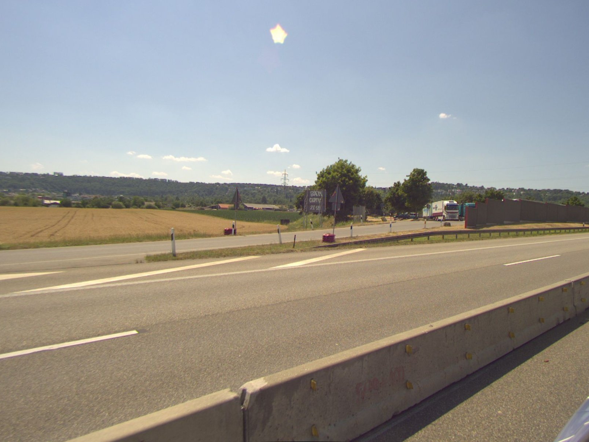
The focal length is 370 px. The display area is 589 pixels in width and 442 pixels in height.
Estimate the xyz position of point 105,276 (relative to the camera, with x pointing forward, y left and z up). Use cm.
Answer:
(936, 474, -135)

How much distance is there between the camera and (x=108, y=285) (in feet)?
27.1

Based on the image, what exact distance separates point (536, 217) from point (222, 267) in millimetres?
61086

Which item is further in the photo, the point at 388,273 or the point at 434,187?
the point at 434,187

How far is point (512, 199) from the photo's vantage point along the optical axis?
50.7 metres

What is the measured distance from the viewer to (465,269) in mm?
10830

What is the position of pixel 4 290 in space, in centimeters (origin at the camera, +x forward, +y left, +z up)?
(768, 592, -135)

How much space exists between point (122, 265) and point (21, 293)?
4165 mm

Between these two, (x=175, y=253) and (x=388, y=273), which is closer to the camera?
(x=388, y=273)

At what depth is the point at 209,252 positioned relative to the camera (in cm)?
1481

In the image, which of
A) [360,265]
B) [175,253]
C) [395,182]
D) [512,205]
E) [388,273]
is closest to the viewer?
[388,273]

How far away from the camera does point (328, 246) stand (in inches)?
728

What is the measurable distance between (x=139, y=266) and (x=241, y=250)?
510cm

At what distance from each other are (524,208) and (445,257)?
48.5m

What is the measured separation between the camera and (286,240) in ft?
74.8

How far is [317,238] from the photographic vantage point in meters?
24.3

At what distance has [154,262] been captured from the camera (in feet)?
41.1

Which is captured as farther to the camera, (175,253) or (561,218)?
(561,218)

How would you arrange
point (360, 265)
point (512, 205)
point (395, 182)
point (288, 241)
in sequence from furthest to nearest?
point (395, 182)
point (512, 205)
point (288, 241)
point (360, 265)

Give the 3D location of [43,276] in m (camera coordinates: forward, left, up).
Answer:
(9.55, 6.37, -1.34)

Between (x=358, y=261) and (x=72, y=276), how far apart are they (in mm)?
8594

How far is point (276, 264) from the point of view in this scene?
12.0 metres

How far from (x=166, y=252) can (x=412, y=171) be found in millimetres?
57338
